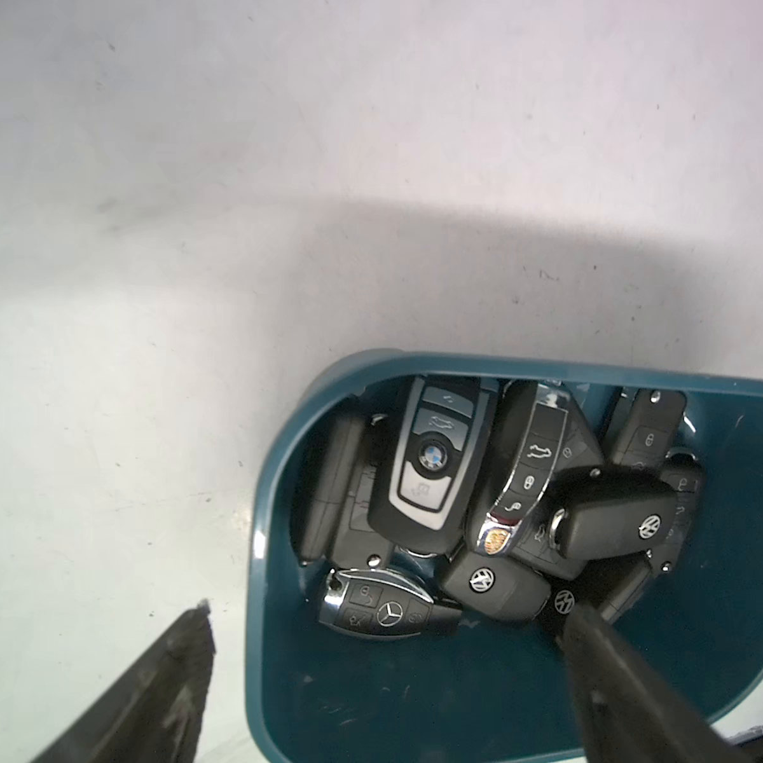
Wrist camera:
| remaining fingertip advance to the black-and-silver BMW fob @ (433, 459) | 7 cm. |
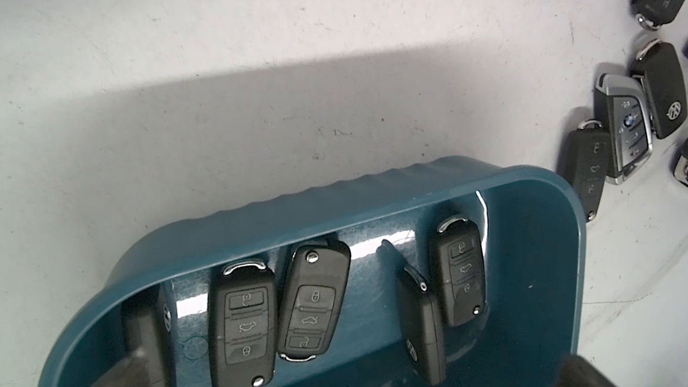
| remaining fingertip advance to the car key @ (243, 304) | 8 cm. |
